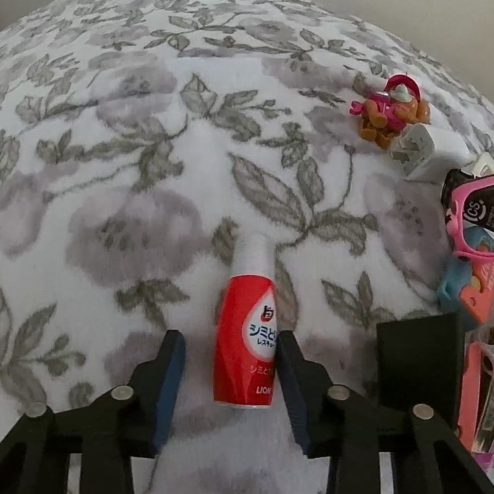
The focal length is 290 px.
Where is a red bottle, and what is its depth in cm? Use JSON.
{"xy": [245, 350], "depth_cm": 10.6}
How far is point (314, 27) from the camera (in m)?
0.258
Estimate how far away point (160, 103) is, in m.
0.180
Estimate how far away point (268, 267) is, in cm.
12.4
